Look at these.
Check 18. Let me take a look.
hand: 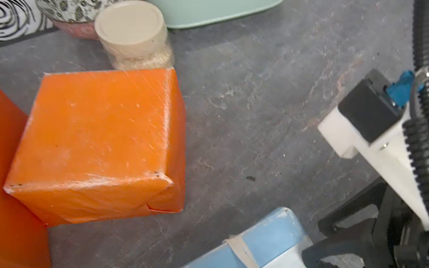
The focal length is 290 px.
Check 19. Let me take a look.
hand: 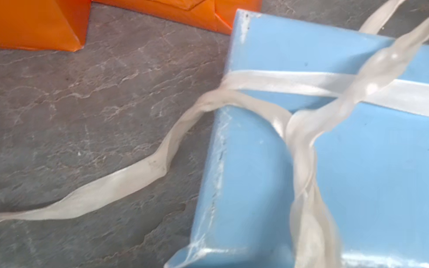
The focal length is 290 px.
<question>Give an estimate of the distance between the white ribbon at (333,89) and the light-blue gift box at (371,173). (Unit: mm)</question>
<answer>My estimate is 46 mm.</answer>
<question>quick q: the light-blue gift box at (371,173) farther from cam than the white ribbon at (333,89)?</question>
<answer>no</answer>
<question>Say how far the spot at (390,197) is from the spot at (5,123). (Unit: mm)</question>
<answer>Roughly 250 mm in a straight line.</answer>
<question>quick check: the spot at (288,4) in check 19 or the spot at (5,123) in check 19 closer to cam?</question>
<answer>The spot at (5,123) in check 19 is the nearer one.</answer>
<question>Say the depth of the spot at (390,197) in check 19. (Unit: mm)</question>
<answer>About 119 mm from the camera.</answer>
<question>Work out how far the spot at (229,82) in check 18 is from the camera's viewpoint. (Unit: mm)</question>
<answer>Depth: 437 mm.</answer>
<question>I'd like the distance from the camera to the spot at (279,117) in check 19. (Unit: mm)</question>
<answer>About 139 mm from the camera.</answer>
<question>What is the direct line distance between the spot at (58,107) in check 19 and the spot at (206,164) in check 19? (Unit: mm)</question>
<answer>It comes to 151 mm.</answer>
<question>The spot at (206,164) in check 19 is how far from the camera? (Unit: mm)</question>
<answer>About 138 mm.</answer>
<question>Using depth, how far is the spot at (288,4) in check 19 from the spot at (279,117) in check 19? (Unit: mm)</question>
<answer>Roughly 185 mm.</answer>
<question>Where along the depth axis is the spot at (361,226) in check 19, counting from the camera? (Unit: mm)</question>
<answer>115 mm.</answer>
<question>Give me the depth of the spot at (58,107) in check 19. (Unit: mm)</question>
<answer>About 244 mm.</answer>
